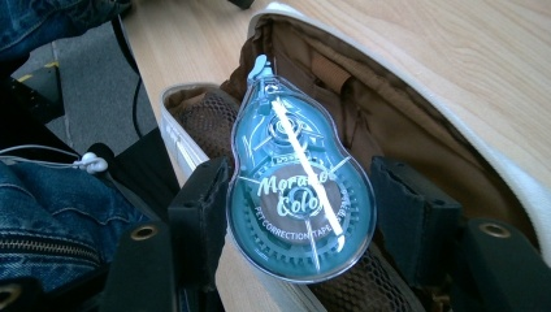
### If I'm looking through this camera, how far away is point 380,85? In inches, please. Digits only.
5.7

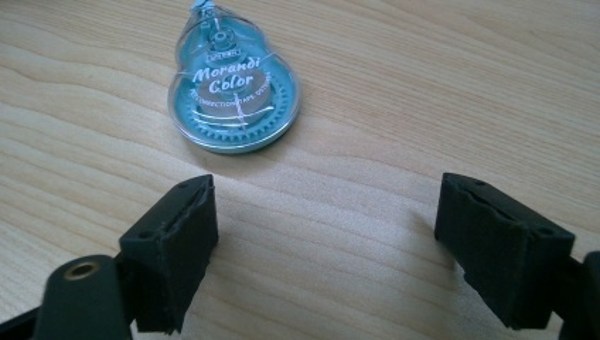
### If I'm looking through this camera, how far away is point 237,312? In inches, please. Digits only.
3.7

